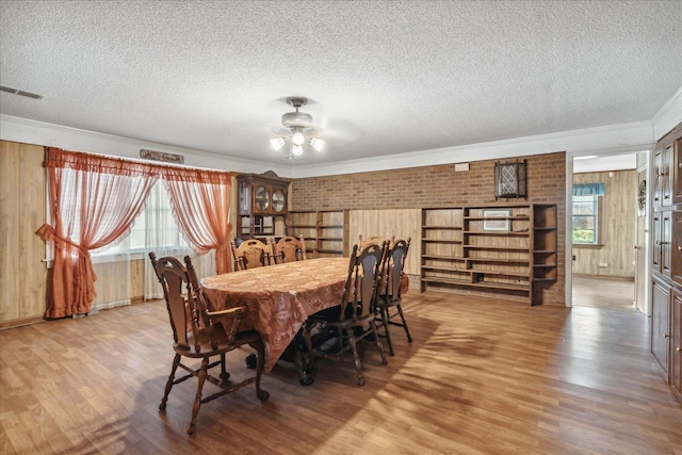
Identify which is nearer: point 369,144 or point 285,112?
point 285,112

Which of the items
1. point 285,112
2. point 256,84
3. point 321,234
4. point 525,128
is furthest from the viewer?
point 321,234

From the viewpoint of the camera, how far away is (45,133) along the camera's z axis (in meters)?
4.14

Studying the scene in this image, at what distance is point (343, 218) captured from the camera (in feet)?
21.7

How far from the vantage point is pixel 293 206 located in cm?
772

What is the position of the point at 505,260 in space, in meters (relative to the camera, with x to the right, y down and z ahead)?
(2.46, 0.49, 5.02)

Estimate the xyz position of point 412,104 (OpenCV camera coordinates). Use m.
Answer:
(0.75, -1.27, 3.48)

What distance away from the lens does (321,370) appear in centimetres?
276

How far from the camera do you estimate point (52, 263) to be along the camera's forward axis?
167 inches

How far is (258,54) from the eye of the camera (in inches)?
94.6

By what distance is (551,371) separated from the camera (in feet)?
8.83

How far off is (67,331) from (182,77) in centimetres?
313

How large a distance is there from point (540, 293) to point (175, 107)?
210 inches

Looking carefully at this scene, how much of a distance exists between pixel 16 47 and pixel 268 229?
4.67m

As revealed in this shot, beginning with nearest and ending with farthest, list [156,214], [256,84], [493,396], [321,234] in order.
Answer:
[493,396]
[256,84]
[156,214]
[321,234]

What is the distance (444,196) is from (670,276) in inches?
136

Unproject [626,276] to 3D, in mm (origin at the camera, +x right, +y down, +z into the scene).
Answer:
(5895, 1014, 6949)

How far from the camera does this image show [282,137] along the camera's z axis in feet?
12.3

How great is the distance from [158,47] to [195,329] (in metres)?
1.91

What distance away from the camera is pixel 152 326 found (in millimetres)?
3926

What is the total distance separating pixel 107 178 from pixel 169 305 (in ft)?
11.7

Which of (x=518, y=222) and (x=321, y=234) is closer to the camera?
(x=518, y=222)

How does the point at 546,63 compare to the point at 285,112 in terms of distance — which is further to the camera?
the point at 285,112
